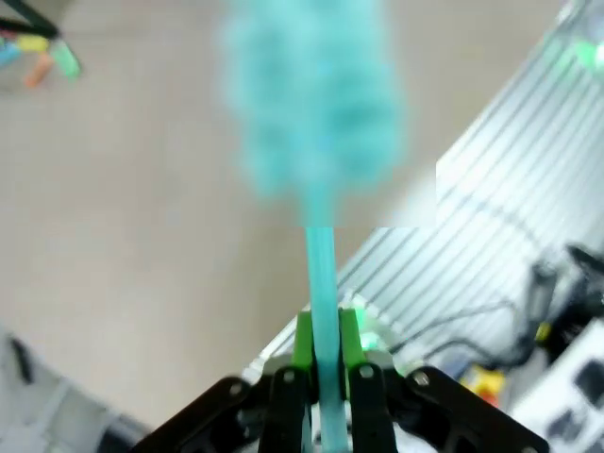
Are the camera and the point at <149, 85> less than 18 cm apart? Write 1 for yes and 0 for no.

0

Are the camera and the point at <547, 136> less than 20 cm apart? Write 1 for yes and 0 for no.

0

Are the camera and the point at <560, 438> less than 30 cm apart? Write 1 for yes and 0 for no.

0

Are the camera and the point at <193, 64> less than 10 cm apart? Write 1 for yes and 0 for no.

0

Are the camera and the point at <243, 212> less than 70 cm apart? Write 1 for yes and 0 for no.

1

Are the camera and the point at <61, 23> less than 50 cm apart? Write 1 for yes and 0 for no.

1

